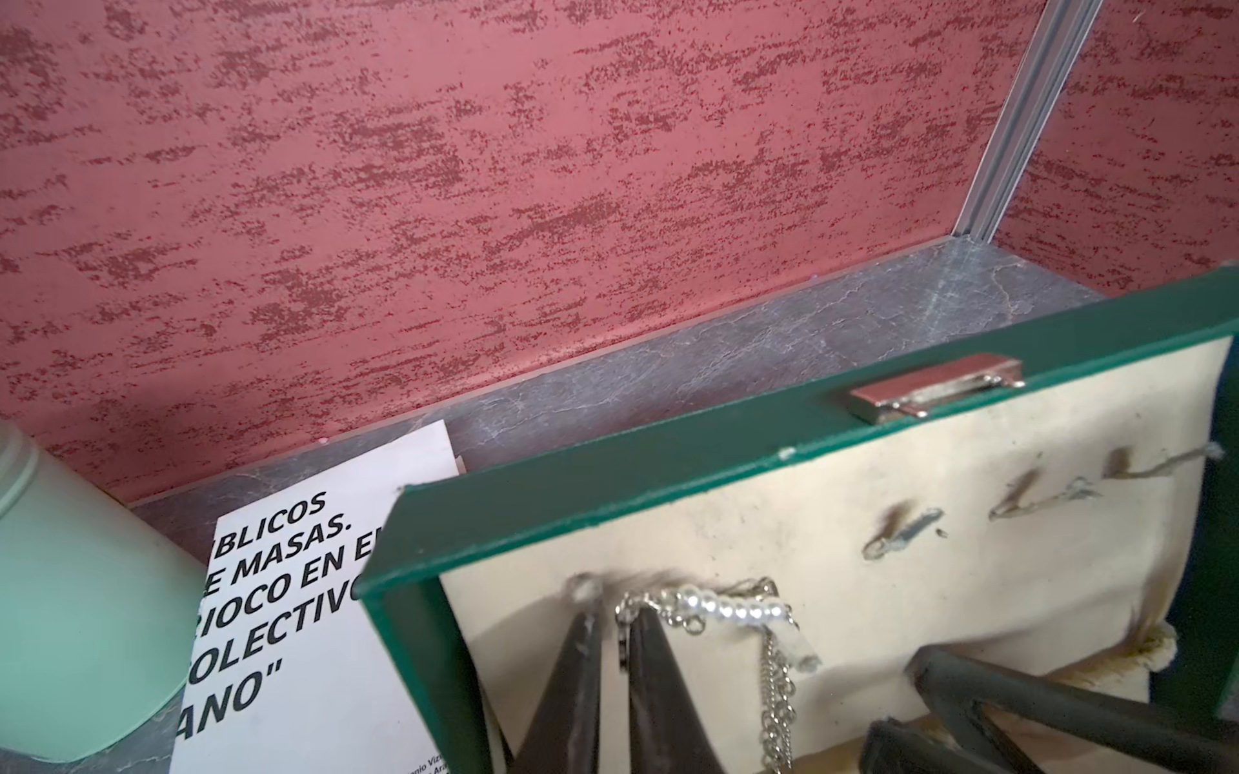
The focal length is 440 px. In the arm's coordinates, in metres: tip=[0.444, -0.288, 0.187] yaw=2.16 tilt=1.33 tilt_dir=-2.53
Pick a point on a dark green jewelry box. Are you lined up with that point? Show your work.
Dark green jewelry box: pixel (462, 520)
Going straight down, the gripper lands at: (618, 648)
Gap right in the image ≈ -0.027 m
Gap up in the image ≈ 0.008 m
Image right, in the arm's axes = (cos(yaw), sin(yaw)) = (cos(2.16), sin(2.16)) = (-0.556, 0.831)
Image up, in the arm's axes = (-sin(yaw), cos(yaw)) = (-0.831, -0.556)
Move = gap right · image right + gap up · image up = -0.027 · (-0.556, 0.831) + 0.008 · (-0.831, -0.556) = (0.008, -0.027) m
Target = tip + move = (0.444, -0.288) + (0.008, -0.027) = (0.452, -0.315) m
Length of the move = √(0.008² + (-0.027)²) = 0.028 m
Lined up (within 0.02 m)? 0.028 ≥ 0.02, so no
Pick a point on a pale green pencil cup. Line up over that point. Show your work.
Pale green pencil cup: pixel (100, 589)
Going straight down, the gripper lands at: (618, 648)
Gap right in the image ≈ -0.273 m
Gap up in the image ≈ 0.066 m
Image right, in the arm's axes = (cos(yaw), sin(yaw)) = (cos(2.16), sin(2.16)) = (-0.556, 0.831)
Image up, in the arm's axes = (-sin(yaw), cos(yaw)) = (-0.831, -0.556)
Move = gap right · image right + gap up · image up = -0.273 · (-0.556, 0.831) + 0.066 · (-0.831, -0.556) = (0.097, -0.264) m
Target = tip + move = (0.444, -0.288) + (0.097, -0.264) = (0.541, -0.552) m
Length of the move = √(0.097² + (-0.264)²) = 0.281 m
Lined up already (within 0.02 m)? 0.281 ≥ 0.02, so no
